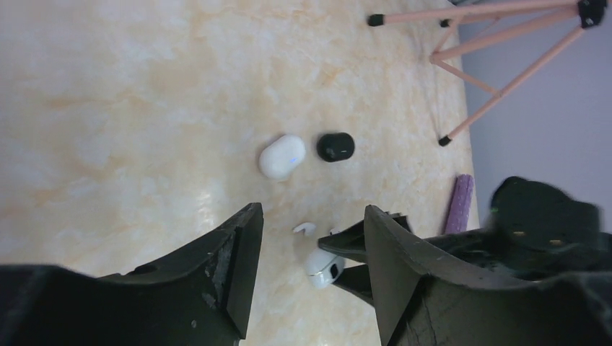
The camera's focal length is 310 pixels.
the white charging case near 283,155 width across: 4.1 centimetres.
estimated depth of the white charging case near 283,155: 36.1 centimetres.
